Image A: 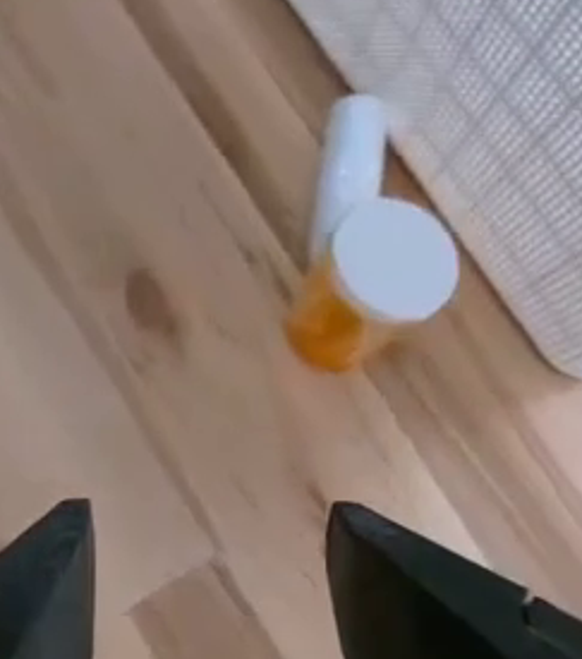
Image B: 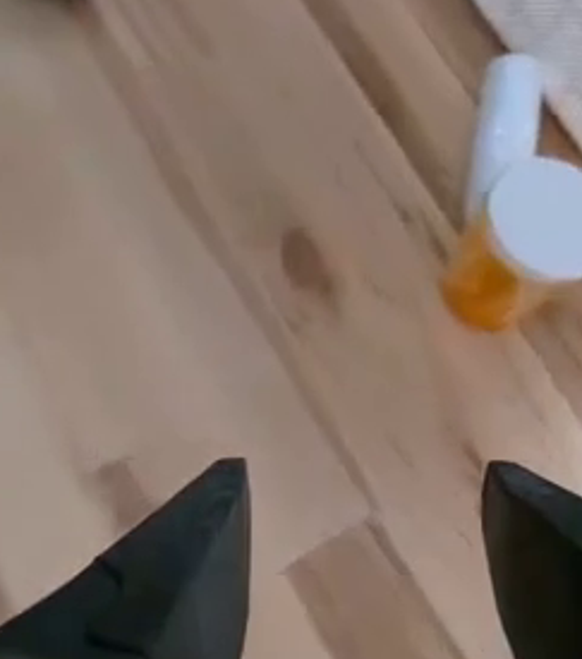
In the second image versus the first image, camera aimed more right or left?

Left.

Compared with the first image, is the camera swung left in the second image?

Yes.

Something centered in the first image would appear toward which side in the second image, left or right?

Right.

